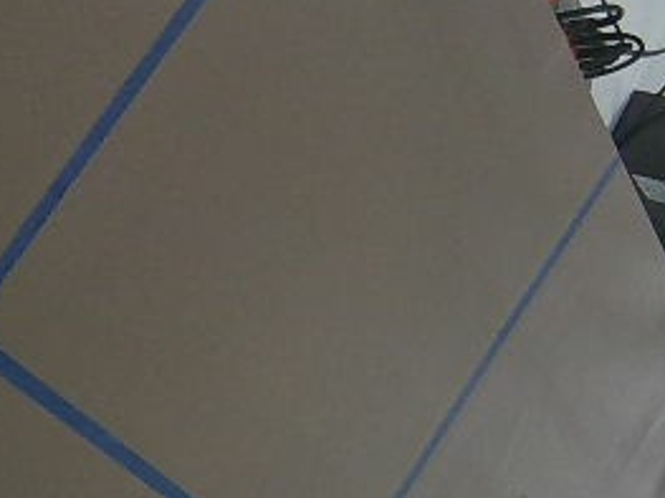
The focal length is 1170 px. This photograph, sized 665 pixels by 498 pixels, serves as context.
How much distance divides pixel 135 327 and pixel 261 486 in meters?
0.166

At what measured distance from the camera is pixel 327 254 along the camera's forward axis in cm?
70.4

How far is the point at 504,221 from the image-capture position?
0.832m

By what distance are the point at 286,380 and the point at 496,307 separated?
8.16 inches

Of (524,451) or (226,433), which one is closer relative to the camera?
(226,433)

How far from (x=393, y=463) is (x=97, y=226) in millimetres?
333

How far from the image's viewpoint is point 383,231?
73.6 cm

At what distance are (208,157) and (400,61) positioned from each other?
152 mm

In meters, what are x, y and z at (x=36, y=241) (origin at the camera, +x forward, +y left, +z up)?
(0.544, 0.140, 0.004)

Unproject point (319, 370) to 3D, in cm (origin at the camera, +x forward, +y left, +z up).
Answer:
(72.9, 0.8, -7.5)

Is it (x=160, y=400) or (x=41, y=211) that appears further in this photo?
(x=160, y=400)

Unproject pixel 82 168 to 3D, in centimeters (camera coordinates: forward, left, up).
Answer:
(55.2, 11.9, 3.9)

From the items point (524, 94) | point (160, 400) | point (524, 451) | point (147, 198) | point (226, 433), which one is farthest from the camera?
point (524, 451)

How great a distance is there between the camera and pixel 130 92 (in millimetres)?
561

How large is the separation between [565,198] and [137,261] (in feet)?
1.288

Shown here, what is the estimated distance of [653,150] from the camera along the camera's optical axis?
109.1 centimetres

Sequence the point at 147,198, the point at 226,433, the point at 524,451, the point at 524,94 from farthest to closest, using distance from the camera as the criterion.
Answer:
the point at 524,451, the point at 524,94, the point at 226,433, the point at 147,198

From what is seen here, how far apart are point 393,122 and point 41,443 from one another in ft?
0.932

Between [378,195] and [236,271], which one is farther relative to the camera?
[378,195]

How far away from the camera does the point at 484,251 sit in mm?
824

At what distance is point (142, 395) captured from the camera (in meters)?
0.624

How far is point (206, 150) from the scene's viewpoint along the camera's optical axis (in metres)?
0.608

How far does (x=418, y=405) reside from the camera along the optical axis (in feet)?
2.688
